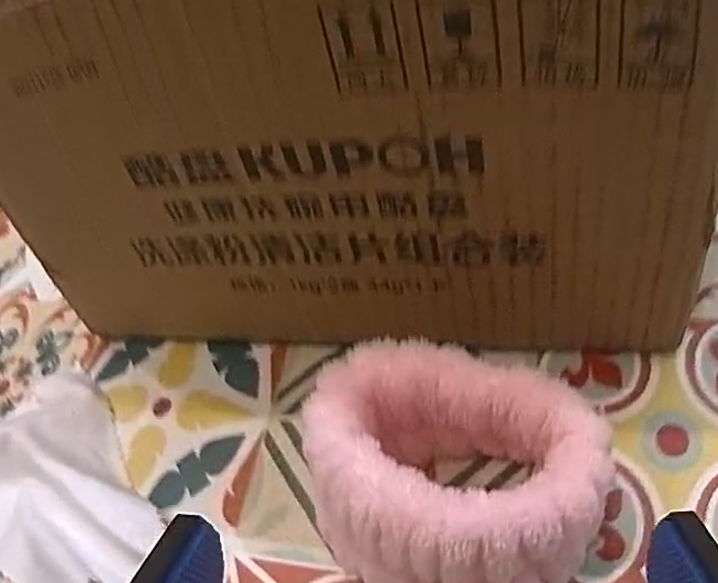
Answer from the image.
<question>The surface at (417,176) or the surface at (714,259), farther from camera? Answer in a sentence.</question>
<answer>Between the surface at (417,176) and the surface at (714,259), the object deeper in the scene is the surface at (714,259).</answer>
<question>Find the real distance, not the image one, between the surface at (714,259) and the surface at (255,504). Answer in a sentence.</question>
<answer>The distance separating the surface at (714,259) and the surface at (255,504) is roughly 19.1 centimeters.</answer>
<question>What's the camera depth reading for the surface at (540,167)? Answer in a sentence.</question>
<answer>Relative to the camera, the surface at (540,167) sits at a depth of 16.1 centimeters.</answer>
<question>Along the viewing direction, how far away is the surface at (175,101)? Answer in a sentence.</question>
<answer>In camera coordinates, the surface at (175,101) has a depth of 16.7 centimeters.</answer>
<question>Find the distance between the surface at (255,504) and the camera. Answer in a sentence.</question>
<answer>The distance between the lens and the surface at (255,504) is 21.3 centimeters.</answer>
